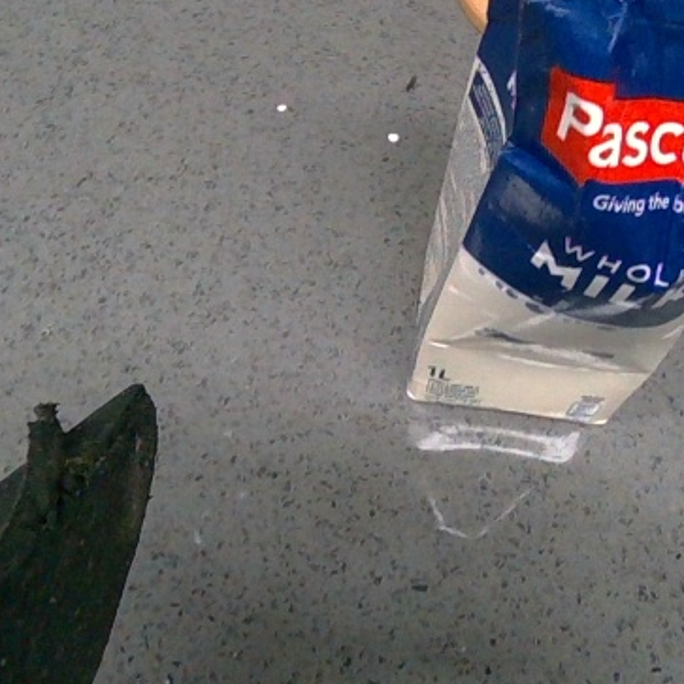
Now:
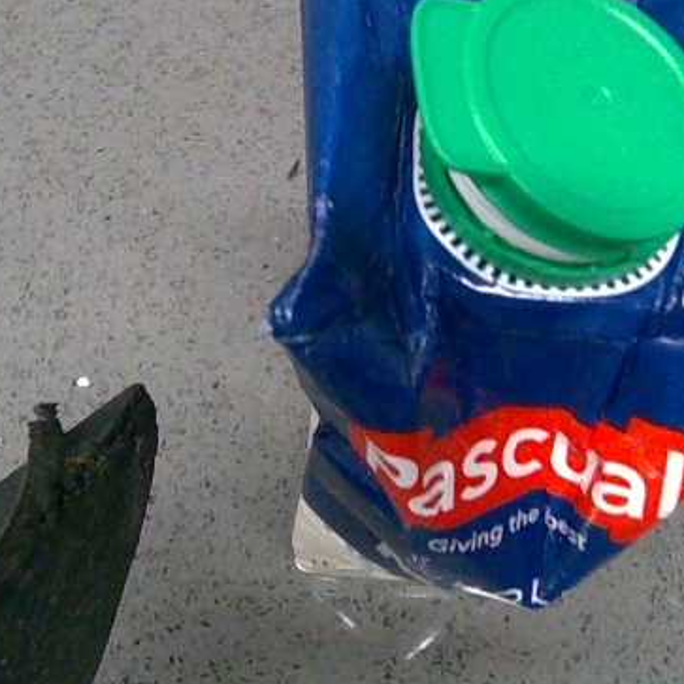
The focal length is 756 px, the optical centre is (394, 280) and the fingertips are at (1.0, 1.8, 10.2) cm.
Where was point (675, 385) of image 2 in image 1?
out of view
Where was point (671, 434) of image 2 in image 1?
out of view
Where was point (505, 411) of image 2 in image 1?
[658, 102]
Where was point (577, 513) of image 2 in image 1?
out of view
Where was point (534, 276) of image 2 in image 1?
out of view
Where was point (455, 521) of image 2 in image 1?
[617, 178]
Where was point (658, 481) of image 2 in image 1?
out of view
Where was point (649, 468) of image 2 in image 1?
out of view
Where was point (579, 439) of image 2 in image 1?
out of view
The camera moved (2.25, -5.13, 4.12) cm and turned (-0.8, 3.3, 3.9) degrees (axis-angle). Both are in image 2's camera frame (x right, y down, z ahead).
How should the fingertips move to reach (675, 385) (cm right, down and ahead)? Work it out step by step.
In image 1: out of view, so can't triangulate
Depth by eye ≈ 8.2 cm
Right of the camera = (x - centre x) * depth / focal length = (675 - 394) * 8.2 / 756 = 3.0 cm
Down from the camera = (y - centre y) * depth / focal length = (385 - 280) * 8.2 / 756 = 1.1 cm
From the fingertips = (right, down, depth) - fingertips = (3.0, 1.1, 8.2) - (1.0, 1.8, 10.2) = (2.0, -0.7, -2.0) cm
Is that point where the fingertips would close? maybe
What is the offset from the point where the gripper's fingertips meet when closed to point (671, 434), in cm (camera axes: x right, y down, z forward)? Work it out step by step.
In image 1: out of view, so can't triangulate
Depth by eye ≈ 8.4 cm
Right of the camera = (x - centre x) * depth / focal length = (671 - 394) * 8.4 / 756 = 3.1 cm
Down from the camera = (y - centre y) * depth / focal length = (434 - 280) * 8.4 / 756 = 1.7 cm
From the fingertips = (right, down, depth) - fingertips = (3.1, 1.7, 8.4) - (1.0, 1.8, 10.2) = (2.1, -0.1, -1.8) cm
Is that point where the fingertips would close? maybe
